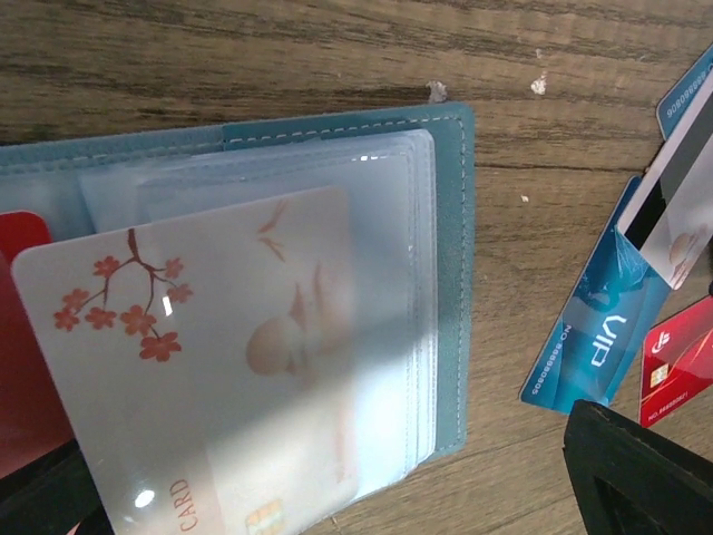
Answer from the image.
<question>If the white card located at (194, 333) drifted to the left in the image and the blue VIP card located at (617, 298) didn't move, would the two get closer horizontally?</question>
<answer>no</answer>
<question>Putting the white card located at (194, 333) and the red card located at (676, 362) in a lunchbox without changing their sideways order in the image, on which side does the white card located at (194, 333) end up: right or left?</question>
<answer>left</answer>
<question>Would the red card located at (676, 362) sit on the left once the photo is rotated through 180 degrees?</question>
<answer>yes</answer>
